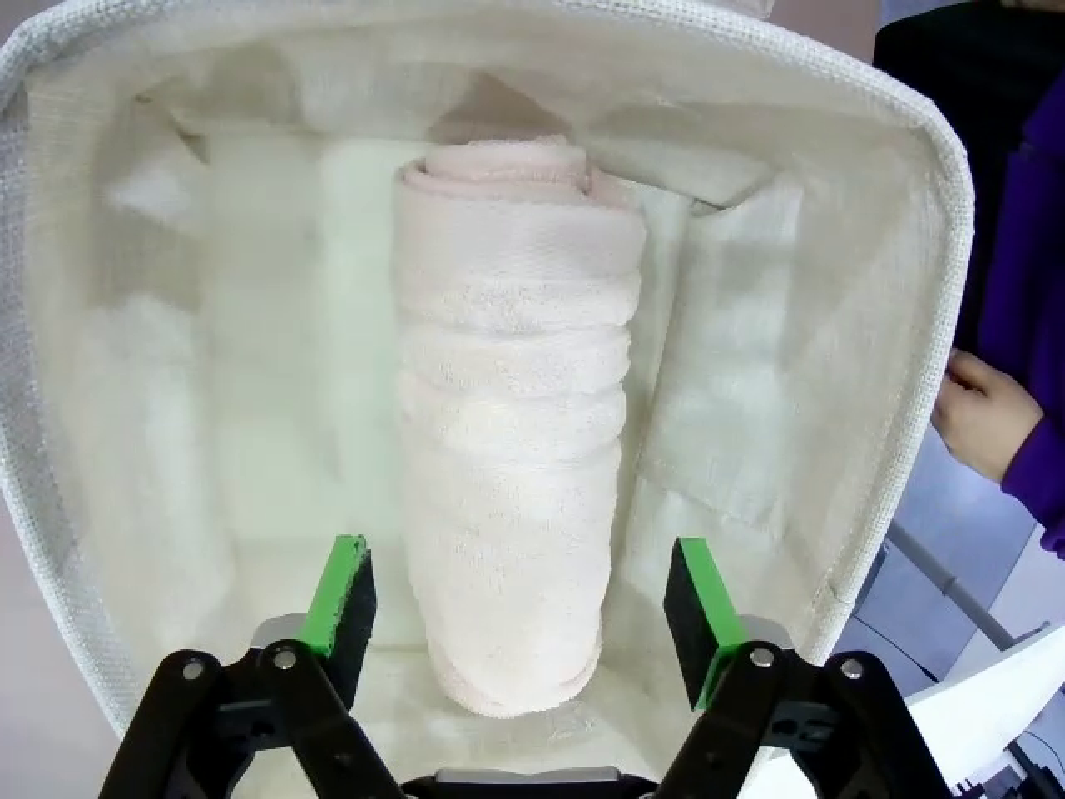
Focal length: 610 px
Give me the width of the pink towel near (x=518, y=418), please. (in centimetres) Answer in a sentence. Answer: The span of the pink towel near (x=518, y=418) from edge to edge is 7.0 centimetres.
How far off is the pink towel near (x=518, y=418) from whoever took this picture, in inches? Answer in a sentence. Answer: The pink towel near (x=518, y=418) sits 6.9 inches from the camera.
